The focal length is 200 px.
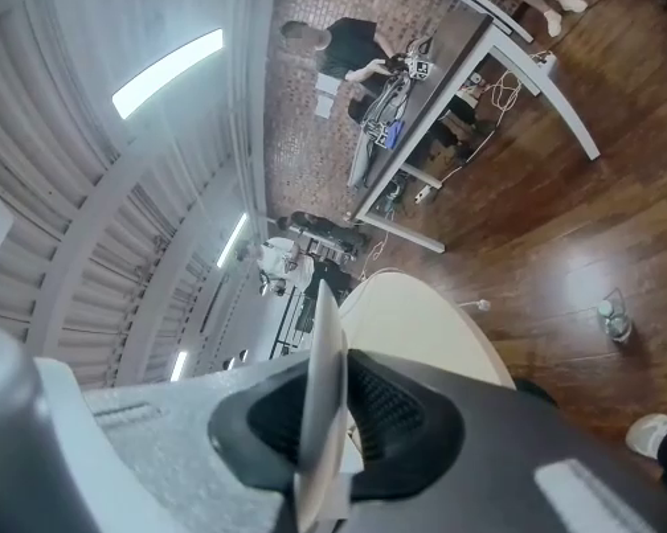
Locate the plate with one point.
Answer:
(323, 356)

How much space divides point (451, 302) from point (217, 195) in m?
3.63

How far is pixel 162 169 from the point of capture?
72.72 inches

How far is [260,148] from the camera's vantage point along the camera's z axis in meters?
3.15

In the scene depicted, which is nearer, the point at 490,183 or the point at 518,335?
the point at 518,335

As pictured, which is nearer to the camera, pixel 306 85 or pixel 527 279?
pixel 527 279

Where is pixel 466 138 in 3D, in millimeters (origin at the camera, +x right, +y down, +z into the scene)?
(1133, -1088, 1326)

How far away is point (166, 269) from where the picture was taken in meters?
2.42

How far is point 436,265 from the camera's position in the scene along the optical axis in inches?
55.07

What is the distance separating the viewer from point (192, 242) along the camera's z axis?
2639 mm

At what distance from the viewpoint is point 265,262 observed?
6.886 feet

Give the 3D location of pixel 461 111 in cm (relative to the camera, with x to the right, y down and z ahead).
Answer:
(96.4, -116.6, 111.3)

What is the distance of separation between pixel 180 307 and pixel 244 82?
393.4cm

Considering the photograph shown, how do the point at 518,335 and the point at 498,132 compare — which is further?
the point at 498,132

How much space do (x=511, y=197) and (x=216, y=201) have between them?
3.63 meters

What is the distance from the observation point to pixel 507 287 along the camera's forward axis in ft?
2.54

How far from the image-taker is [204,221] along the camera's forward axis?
277.4 cm

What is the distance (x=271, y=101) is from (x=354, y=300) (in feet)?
10.23
